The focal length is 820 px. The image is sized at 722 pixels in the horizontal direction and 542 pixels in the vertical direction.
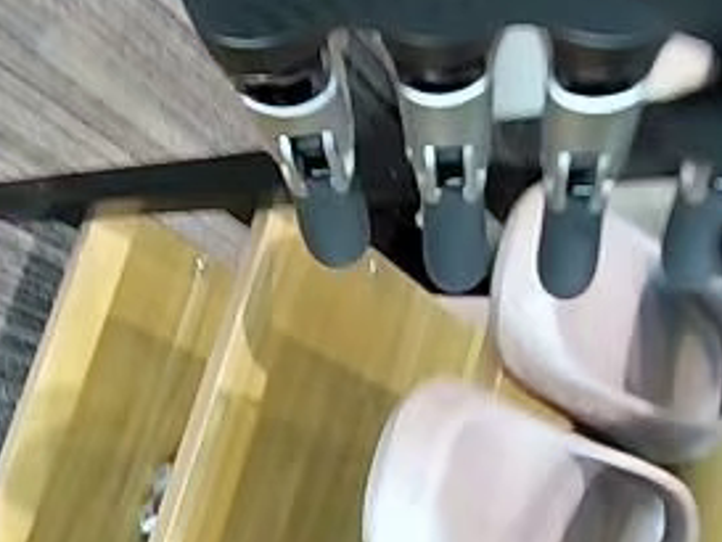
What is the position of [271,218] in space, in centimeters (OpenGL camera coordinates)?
(-4.7, 2.7, -49.5)

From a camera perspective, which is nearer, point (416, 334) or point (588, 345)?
point (588, 345)

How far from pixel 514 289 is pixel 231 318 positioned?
20.5 centimetres

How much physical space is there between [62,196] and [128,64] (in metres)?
0.179

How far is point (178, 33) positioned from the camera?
2.539 ft

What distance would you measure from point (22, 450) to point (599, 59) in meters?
0.554

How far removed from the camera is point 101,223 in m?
0.625

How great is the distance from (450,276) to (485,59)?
71 mm

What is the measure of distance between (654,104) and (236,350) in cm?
40.8

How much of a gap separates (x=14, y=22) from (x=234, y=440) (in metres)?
0.375

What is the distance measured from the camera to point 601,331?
364 millimetres

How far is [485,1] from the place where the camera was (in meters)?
0.082

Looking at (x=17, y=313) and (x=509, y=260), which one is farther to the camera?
(x=17, y=313)

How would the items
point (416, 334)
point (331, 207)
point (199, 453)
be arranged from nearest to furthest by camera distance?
point (331, 207)
point (199, 453)
point (416, 334)

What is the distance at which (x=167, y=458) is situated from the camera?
631 mm

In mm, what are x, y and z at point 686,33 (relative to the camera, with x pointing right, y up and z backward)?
(26, 19, -67)

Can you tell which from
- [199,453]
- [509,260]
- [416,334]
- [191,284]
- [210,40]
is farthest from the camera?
[191,284]

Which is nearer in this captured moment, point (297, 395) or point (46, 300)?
point (297, 395)

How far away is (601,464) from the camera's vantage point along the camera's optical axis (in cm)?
34.8

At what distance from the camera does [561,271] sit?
0.167m

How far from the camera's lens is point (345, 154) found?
0.154 meters

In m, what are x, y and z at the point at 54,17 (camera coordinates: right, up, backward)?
(-0.210, 0.175, -0.709)

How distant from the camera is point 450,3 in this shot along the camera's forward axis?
84 mm
